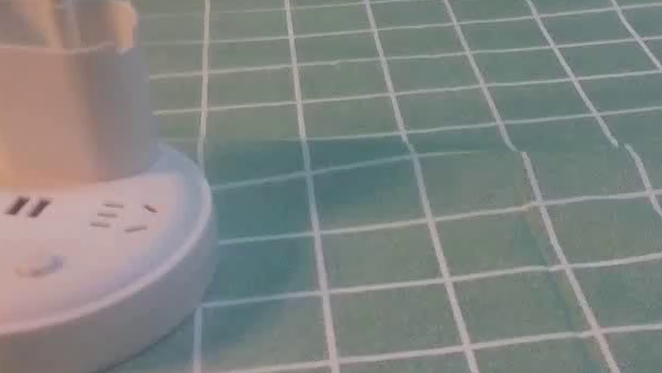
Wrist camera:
The range from the camera to the point at 479,316 is 36.1 cm.
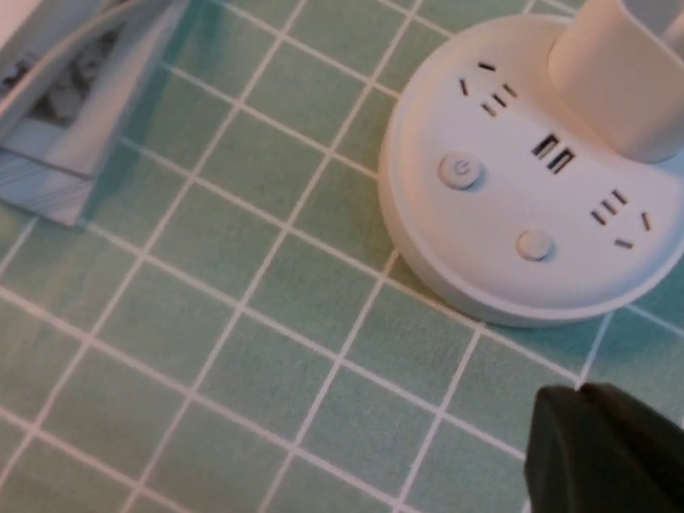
The range from the camera to the point at 548,455 is 9.2 cm.
